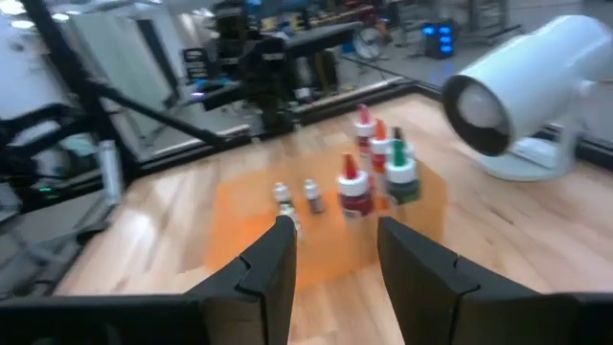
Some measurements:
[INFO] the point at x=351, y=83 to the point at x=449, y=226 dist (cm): 395.3
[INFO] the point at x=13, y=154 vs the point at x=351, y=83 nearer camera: point at x=13, y=154
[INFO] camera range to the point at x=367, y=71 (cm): 447.0
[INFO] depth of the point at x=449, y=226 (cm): 34.8
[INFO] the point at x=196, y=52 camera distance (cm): 55.1
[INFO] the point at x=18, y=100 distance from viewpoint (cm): 334.6
